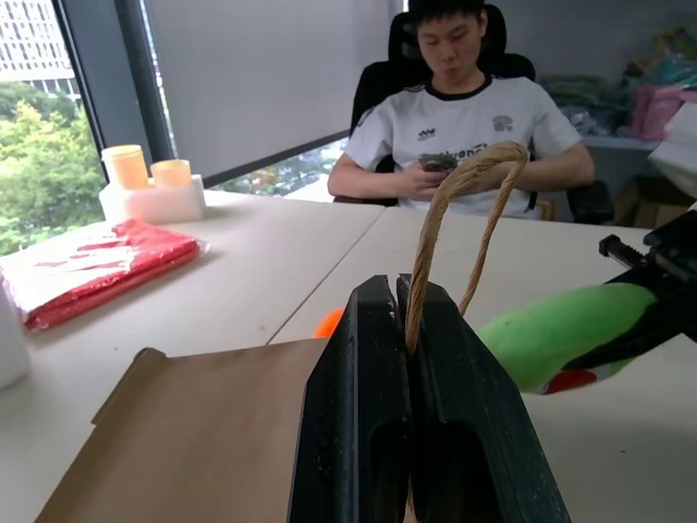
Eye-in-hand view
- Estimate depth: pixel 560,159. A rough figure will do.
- About 101 cm
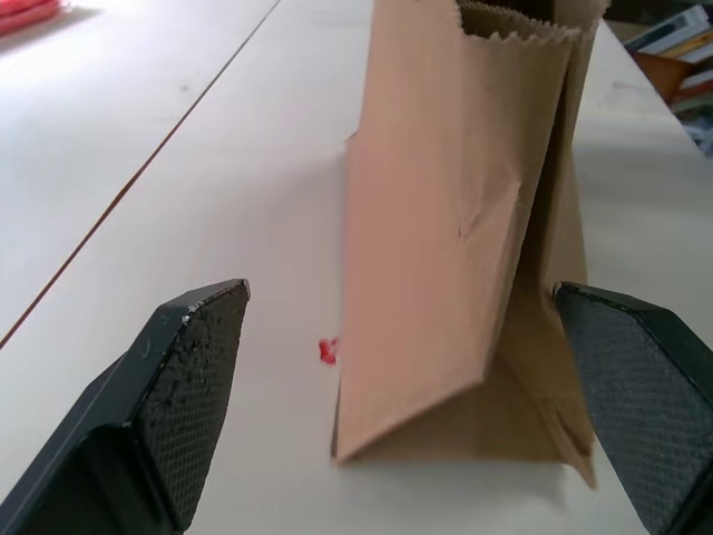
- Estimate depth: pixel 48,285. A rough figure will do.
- About 20 cm
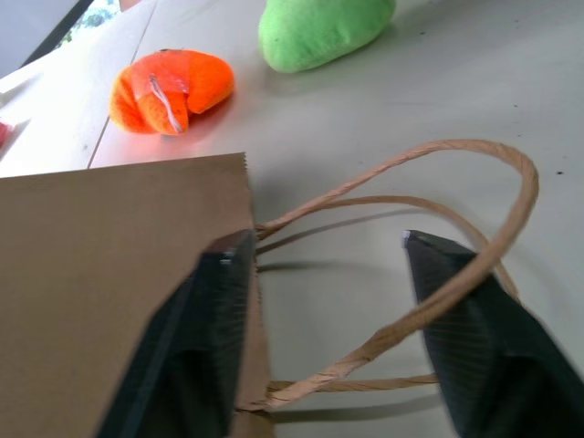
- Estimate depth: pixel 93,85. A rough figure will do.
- About 42 cm
